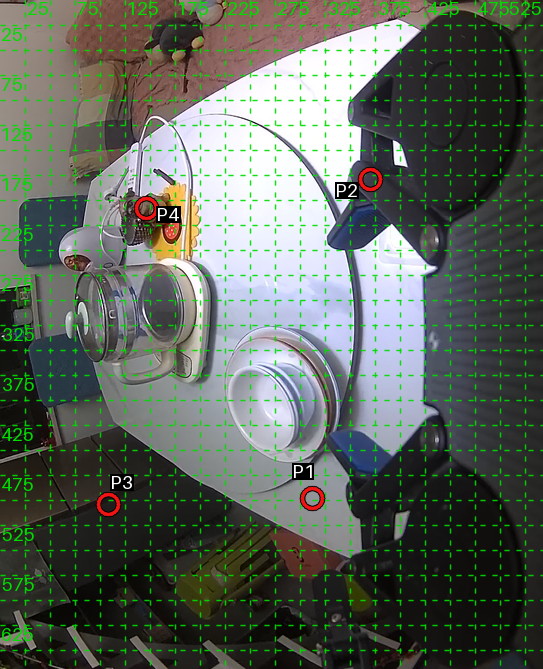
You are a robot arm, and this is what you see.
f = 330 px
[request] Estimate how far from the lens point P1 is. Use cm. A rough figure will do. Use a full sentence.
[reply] The distance from the camera to point P1 is 55 cm.
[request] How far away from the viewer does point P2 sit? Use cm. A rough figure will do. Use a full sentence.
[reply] From where the picture was taken, point P2 is about 8 cm away.
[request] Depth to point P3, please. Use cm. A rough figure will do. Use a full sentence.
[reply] Point P3 appears at a camera distance of 131 cm.
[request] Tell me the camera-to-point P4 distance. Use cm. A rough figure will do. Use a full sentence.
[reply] Measured from the camera, point P4 is 59 cm away.
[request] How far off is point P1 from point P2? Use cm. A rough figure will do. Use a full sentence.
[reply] The segment joining point P2 and point P1 has a length of 58 cm.
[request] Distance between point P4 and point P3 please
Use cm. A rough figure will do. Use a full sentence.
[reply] Point P4 and point P3 sit about 138 cm from each other.
